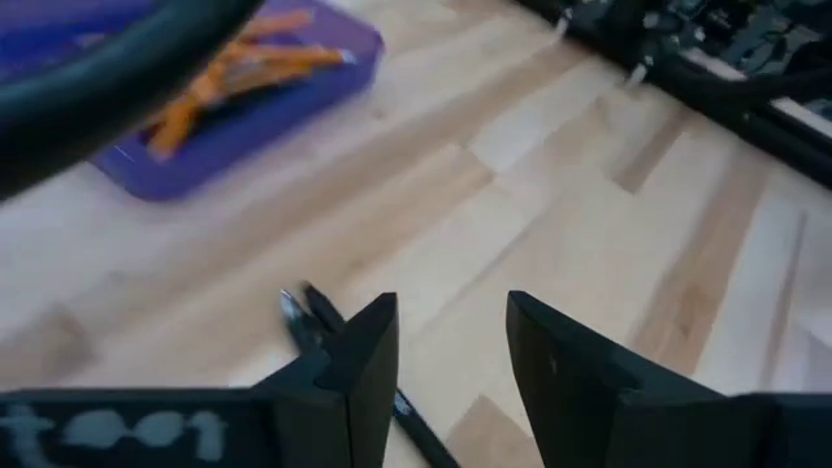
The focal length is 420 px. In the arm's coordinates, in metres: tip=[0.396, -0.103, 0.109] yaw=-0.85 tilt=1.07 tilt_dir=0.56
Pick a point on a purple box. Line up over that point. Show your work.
Purple box: at (226, 142)
Where the gripper would land: (373, 432)
Error right in the image: about -0.105 m
Error up in the image: about 0.153 m
Image right, in the arm's axes = (cos(yaw), sin(yaw)) = (cos(-0.85), sin(-0.85)) = (0.660, -0.751)
Image up, in the arm's axes = (-sin(yaw), cos(yaw)) = (0.751, 0.660)
Move = error right * image right + error up * image up = -0.105 * (0.660, -0.751) + 0.153 * (0.751, 0.660) = (0.046, 0.180) m
New position = tip + move = (0.396, -0.103) + (0.046, 0.180) = (0.442, 0.077) m
Length of the move = sqrt(0.046^2 + 0.180^2) = 0.186 m
Lined up already (within 0.02 m)? 0.186 >= 0.02, so no
